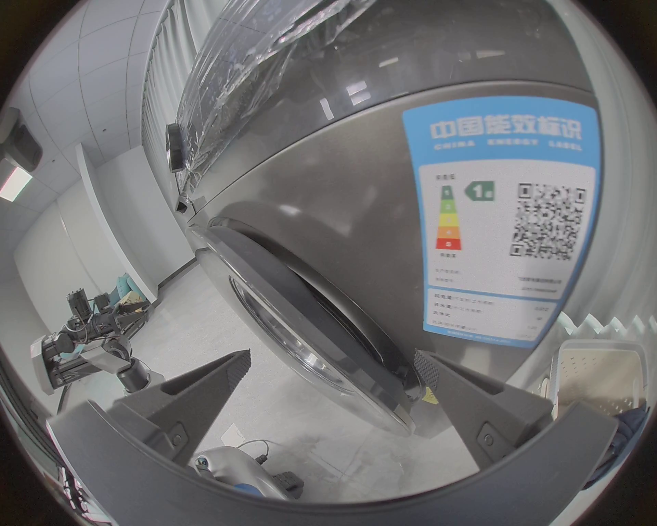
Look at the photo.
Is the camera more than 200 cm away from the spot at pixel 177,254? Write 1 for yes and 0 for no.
1
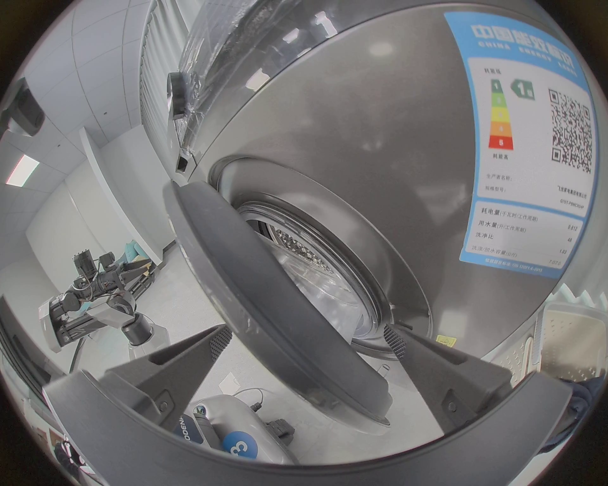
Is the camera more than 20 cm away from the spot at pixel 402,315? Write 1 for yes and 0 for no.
0
